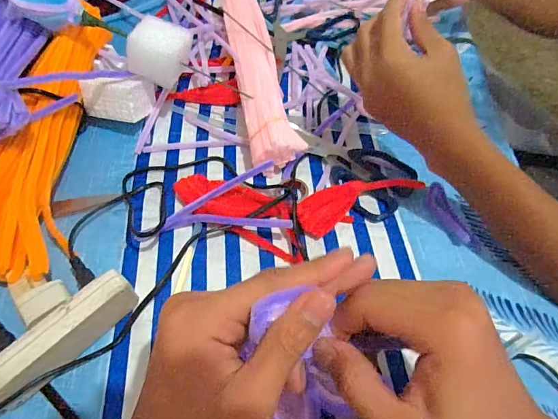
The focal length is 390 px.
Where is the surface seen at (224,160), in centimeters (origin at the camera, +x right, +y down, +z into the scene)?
(-5.9, -5.2, 41.3)

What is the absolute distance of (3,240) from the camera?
304mm

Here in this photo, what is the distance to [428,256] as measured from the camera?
0.359 meters

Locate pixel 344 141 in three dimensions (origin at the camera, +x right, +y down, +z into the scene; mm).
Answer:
(73, -75, 431)

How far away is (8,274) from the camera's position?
304 mm

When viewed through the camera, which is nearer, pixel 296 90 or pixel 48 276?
pixel 48 276

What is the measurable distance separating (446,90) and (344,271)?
18.7 cm

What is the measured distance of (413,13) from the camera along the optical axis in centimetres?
33.1

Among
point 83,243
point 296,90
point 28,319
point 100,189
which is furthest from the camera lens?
point 296,90

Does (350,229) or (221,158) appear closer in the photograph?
(350,229)

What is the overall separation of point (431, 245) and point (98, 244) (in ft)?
1.004

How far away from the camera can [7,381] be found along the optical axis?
9.95 inches

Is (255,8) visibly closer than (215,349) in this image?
No

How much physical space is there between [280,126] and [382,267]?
0.166 metres

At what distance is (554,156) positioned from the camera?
27.41 inches

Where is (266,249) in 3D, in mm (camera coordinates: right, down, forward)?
(-12, 37, 359)

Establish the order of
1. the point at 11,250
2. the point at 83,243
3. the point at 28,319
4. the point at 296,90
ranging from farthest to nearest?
the point at 296,90
the point at 83,243
the point at 11,250
the point at 28,319

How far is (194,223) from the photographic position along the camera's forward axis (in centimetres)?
36.3

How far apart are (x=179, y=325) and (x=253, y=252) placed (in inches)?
7.48

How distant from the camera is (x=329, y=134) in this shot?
0.433 meters

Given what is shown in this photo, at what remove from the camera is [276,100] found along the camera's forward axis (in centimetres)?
40.4

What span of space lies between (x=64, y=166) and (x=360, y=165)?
0.310 metres

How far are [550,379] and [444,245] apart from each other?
0.125 meters
